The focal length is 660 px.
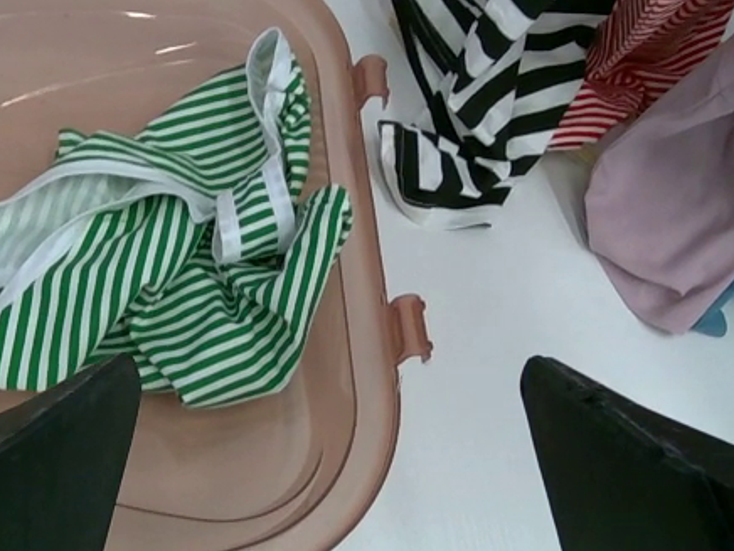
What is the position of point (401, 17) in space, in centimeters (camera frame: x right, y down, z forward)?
(3.1, -23.8, 61.1)

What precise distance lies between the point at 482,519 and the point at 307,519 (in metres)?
0.175

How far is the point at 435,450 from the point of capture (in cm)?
45.3

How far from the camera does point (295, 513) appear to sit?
12.87 inches

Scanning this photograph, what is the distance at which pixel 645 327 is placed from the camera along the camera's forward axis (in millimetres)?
566

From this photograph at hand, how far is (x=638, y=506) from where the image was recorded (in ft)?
0.313

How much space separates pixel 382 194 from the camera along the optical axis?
0.542 metres

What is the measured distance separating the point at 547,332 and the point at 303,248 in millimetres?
248

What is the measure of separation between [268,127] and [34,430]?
36.2 centimetres

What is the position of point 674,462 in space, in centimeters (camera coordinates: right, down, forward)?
(4.1, 2.5, 8.7)

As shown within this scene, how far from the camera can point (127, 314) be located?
0.380 m

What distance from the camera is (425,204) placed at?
52.6 cm

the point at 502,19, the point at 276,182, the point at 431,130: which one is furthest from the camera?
the point at 431,130

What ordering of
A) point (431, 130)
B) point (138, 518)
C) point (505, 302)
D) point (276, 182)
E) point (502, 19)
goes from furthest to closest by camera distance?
point (431, 130) > point (505, 302) > point (502, 19) > point (276, 182) > point (138, 518)

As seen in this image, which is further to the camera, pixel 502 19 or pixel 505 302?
pixel 505 302

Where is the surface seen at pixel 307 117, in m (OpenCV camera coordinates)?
(-0.042, -0.109, 0.454)

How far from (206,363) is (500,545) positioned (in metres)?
0.232

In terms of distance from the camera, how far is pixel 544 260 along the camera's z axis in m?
0.564

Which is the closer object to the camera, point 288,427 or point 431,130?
point 288,427

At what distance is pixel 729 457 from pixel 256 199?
0.332m

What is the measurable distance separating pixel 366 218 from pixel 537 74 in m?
0.284

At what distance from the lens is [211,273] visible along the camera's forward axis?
0.413 m
